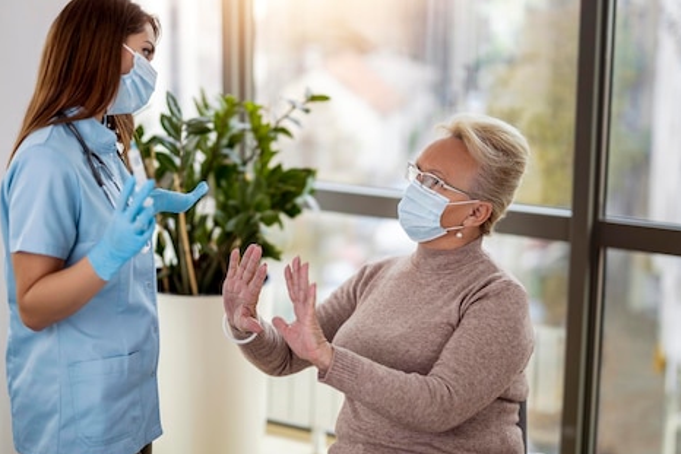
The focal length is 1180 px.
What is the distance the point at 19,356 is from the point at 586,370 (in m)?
1.96

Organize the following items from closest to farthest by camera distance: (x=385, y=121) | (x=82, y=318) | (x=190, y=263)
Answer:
(x=82, y=318) < (x=190, y=263) < (x=385, y=121)

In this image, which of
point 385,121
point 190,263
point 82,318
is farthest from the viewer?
point 385,121

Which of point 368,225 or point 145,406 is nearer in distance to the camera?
point 145,406

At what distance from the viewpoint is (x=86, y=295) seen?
2065mm

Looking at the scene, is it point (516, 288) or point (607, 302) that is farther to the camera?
point (607, 302)

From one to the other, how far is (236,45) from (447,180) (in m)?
1.81

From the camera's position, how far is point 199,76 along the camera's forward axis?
4.10 meters

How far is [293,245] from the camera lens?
13.3 feet

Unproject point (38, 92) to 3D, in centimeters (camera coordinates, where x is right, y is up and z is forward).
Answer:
(-56, 25, 215)

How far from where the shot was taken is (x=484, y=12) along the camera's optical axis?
360 cm

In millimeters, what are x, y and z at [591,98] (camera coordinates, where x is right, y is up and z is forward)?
(721, 370, 3408)

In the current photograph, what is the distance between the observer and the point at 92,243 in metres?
2.16

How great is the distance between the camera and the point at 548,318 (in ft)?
12.0

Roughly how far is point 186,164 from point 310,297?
3.63ft

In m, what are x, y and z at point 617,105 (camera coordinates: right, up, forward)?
(0.81, 0.35, 3.46)

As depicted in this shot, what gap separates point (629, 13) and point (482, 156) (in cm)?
126

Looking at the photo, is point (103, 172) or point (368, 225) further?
point (368, 225)

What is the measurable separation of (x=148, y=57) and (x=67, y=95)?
22 cm

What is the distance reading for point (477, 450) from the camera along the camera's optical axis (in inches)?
91.8

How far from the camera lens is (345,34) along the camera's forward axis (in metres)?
3.87

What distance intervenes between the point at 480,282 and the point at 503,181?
215 millimetres

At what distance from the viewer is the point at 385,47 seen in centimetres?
380
